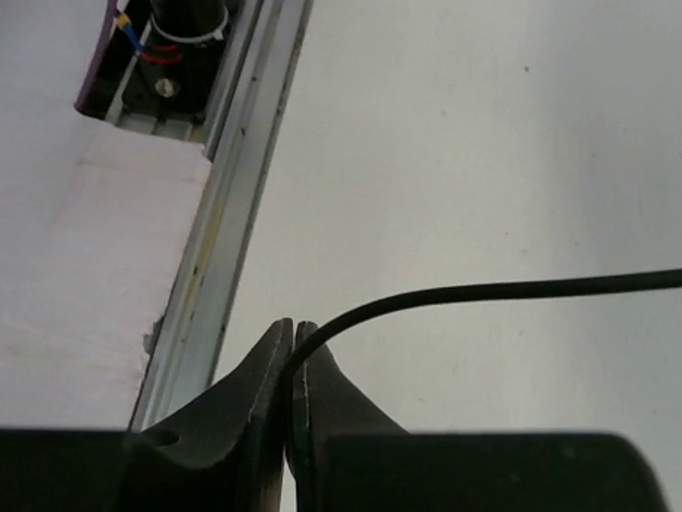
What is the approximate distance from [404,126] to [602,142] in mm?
174

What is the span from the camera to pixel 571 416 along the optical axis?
37.8 centimetres

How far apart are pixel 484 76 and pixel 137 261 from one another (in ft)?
1.14

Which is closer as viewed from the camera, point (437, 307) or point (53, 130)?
point (437, 307)

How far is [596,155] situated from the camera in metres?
0.50

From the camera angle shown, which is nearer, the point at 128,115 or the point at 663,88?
the point at 128,115

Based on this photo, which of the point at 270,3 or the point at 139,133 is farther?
the point at 270,3

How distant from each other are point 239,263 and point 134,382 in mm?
110

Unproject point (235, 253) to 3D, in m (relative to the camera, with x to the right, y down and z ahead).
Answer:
(-0.077, -0.002, 0.414)

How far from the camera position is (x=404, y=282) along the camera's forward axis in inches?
16.29

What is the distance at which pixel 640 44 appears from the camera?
0.57 m

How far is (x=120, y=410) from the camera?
0.34 meters

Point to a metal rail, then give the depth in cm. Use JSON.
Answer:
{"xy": [230, 191], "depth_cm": 44.0}

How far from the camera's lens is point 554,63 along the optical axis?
54.9cm

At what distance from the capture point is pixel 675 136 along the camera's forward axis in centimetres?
51.7

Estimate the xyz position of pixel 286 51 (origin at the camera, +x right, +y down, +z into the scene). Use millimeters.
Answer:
(-51, -187, 526)

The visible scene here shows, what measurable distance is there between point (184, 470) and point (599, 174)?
50.8 cm

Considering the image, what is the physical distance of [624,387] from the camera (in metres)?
0.39

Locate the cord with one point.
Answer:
(507, 291)
